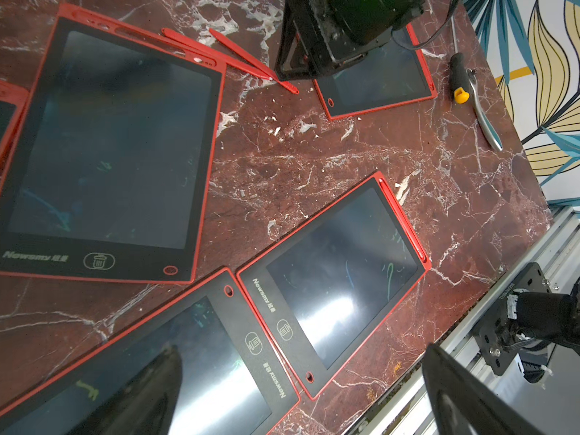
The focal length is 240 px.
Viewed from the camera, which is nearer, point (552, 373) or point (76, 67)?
point (76, 67)

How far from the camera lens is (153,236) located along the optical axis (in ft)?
0.725

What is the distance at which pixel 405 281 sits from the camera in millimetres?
307

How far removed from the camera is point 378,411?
10.74 inches

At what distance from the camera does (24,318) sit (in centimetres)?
18.8

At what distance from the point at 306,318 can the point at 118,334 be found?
164 mm

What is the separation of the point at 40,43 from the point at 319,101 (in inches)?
10.55

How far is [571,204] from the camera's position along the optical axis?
495 mm

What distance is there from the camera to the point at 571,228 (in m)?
0.479

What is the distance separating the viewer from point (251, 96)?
0.918 ft

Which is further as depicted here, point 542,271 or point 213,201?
point 542,271

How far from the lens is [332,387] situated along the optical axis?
257mm

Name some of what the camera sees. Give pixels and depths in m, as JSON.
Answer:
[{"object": "screwdriver", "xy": [458, 76], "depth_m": 0.399}]

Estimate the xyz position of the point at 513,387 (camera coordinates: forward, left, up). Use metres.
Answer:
(0.344, -0.330, -0.235)

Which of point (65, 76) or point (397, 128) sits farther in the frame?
point (397, 128)

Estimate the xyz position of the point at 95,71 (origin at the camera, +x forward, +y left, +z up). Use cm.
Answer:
(22.7, 17.4, 12.3)

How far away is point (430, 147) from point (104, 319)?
1.453 ft

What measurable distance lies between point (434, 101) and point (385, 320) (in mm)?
337
